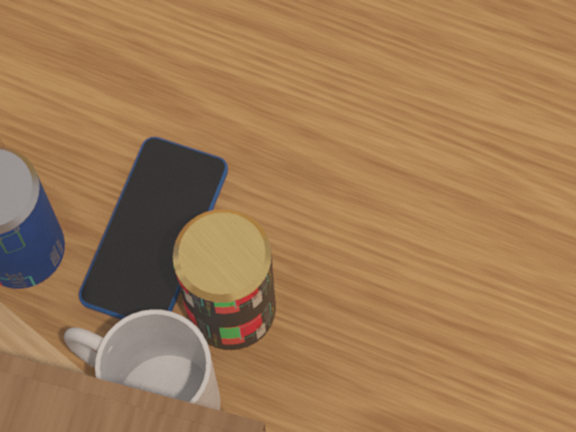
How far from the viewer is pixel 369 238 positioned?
3.759ft

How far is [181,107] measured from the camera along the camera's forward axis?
1.188 metres

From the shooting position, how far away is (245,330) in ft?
3.522

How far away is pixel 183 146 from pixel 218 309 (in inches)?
7.50

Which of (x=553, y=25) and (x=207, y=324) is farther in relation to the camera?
(x=553, y=25)

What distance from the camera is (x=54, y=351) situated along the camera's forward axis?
1.116 meters

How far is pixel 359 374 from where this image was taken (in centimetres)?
110.7

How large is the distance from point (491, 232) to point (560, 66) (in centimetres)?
15.2

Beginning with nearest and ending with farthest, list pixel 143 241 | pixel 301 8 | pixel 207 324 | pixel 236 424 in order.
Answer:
pixel 236 424, pixel 207 324, pixel 143 241, pixel 301 8

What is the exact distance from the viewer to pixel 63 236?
114.0 cm

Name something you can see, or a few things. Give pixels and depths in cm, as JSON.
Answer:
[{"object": "mug", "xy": [152, 356], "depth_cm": 110.5}, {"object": "can", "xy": [226, 278], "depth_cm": 100.7}]

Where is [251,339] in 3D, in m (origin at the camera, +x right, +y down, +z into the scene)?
(-0.026, 0.090, 1.100)

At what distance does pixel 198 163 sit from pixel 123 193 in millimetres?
61

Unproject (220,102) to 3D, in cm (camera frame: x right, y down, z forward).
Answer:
(-5.3, -8.9, 119.0)

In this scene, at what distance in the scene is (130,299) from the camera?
44.21 inches

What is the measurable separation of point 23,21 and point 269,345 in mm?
336

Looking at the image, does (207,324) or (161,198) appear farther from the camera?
(161,198)

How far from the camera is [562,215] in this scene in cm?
114.9
